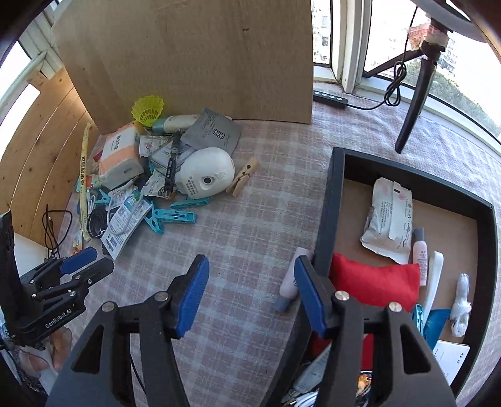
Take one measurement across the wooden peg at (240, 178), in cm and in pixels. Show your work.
Physical size ~ 5.4 cm
Endpoints: (230, 194), (255, 159)
Size in pixels = sqrt((255 - 230)**2 + (194 - 159)**2) = 43 px
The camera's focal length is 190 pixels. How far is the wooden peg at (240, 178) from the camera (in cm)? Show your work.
Distance = focal length * physical size / size in pixels = 190 * 5.4 / 43 = 23.9 cm
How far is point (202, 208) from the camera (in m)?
0.238
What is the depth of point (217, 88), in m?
0.238
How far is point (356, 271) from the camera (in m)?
0.142
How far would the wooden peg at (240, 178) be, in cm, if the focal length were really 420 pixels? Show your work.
Distance = focal length * physical size / size in pixels = 420 * 5.4 / 43 = 52.7 cm
